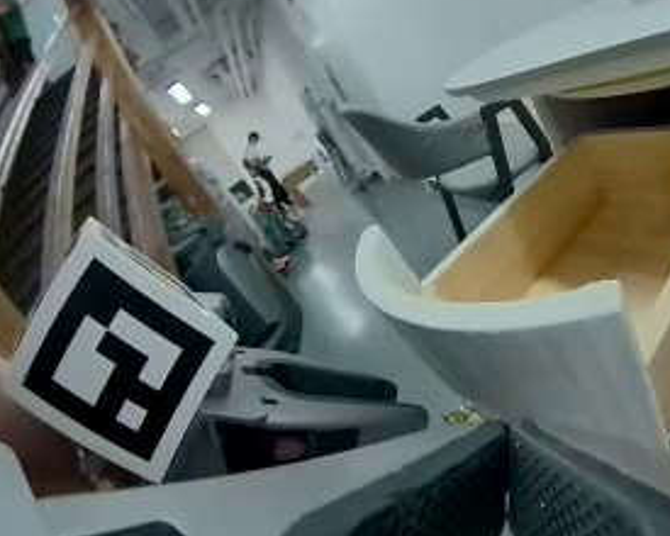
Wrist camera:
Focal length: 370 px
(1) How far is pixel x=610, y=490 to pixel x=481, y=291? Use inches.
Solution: approx. 12.2 in
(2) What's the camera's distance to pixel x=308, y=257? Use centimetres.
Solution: approx. 317.7 cm
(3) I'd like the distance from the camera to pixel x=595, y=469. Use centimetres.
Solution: approx. 6.2 cm
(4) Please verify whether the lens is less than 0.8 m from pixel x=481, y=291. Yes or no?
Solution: yes
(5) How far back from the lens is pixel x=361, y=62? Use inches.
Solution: approx. 89.5 in
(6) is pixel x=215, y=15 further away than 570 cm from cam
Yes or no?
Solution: no
